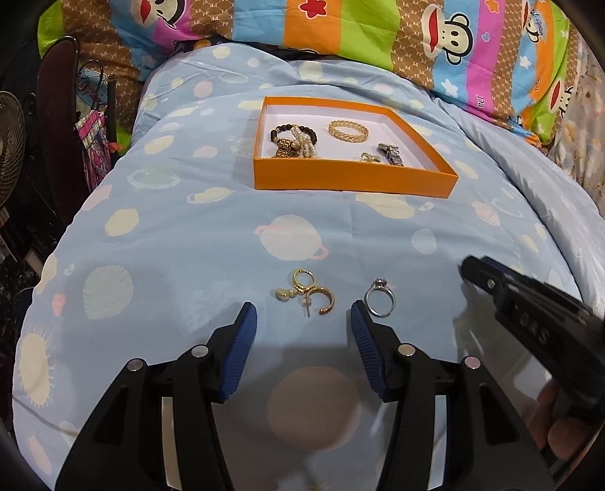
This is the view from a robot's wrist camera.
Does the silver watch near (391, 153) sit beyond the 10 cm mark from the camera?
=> Yes.
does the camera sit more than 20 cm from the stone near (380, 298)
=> No.
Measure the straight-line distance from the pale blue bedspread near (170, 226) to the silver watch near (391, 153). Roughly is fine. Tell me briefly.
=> 25 cm
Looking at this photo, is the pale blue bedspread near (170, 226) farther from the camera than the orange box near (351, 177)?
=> No.
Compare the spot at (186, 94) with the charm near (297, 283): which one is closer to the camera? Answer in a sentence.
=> It's the charm near (297, 283).
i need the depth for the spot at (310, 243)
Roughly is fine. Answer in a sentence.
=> It's about 16 cm away.
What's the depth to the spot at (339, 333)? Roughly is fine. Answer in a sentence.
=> It's 12 cm away.
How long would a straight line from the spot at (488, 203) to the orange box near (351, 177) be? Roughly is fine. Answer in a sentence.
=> It comes to 21 cm.
